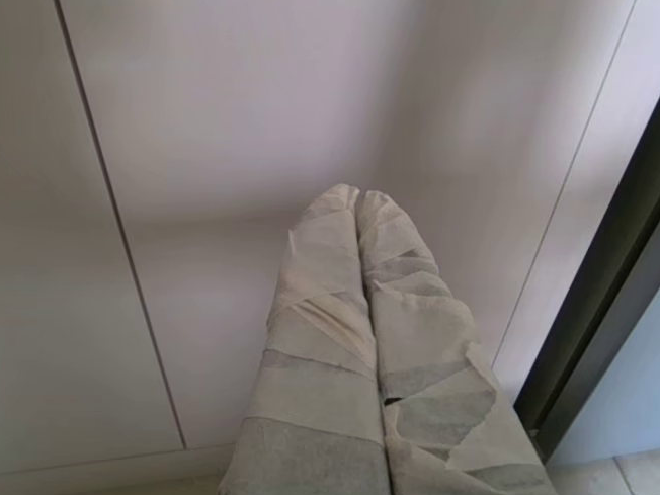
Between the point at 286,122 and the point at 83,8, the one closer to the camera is the point at 83,8.
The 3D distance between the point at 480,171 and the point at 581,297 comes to 33 cm.
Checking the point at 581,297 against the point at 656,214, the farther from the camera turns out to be the point at 581,297.
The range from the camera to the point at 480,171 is 68 cm.
